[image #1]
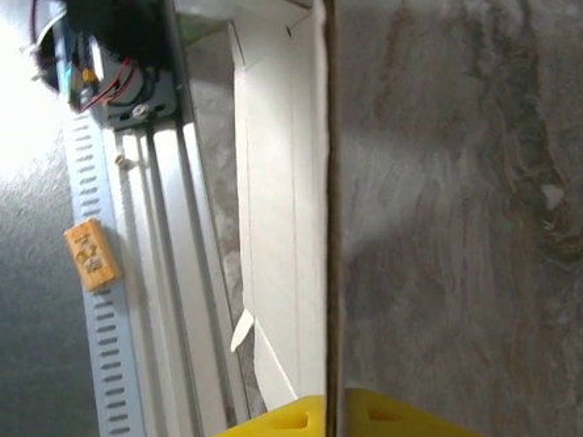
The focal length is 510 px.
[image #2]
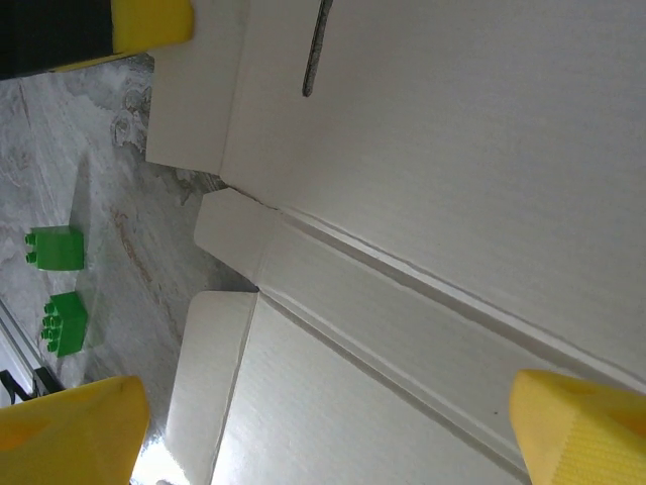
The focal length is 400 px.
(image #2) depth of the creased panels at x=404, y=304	14.7 centimetres
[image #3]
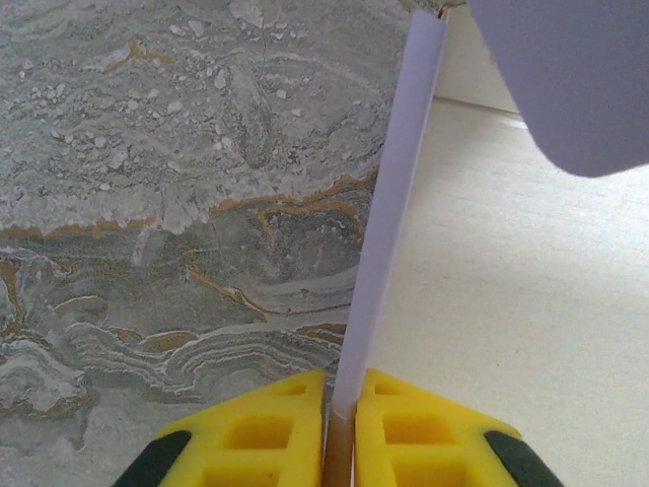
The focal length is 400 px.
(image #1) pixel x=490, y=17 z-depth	46.6 centimetres
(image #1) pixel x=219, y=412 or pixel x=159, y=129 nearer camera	Pixel x=219, y=412
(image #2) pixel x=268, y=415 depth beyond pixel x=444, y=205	6.9 centimetres
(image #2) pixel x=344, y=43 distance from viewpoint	15.1 centimetres
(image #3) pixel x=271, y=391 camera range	7.9 centimetres
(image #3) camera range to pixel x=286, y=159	11.5 centimetres
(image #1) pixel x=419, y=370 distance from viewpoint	41.0 centimetres
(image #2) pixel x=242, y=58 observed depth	18.7 centimetres
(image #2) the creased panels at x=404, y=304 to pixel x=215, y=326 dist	12.1 centimetres
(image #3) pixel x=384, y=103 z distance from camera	11.4 centimetres
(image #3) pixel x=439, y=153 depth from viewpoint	11.1 centimetres
